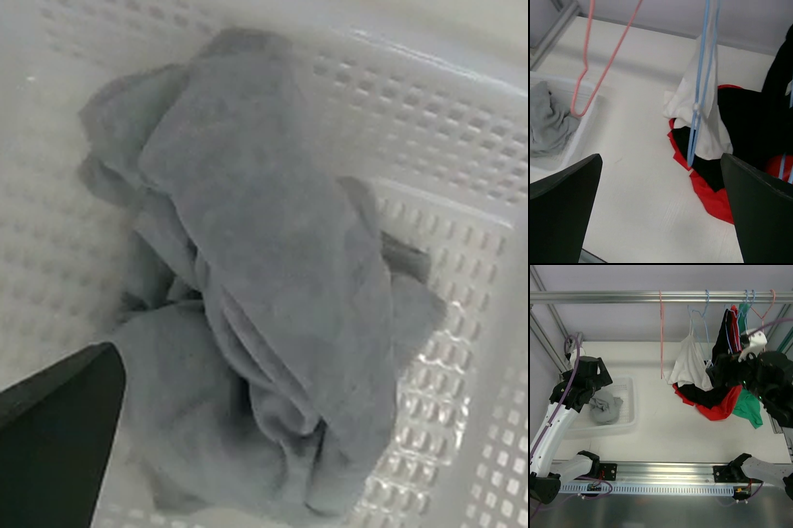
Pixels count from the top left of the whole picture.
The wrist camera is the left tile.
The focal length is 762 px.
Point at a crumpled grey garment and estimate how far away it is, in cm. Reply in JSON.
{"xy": [267, 300], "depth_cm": 32.3}
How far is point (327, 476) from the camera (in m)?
0.329
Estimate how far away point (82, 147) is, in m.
0.384
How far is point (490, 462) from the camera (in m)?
0.376
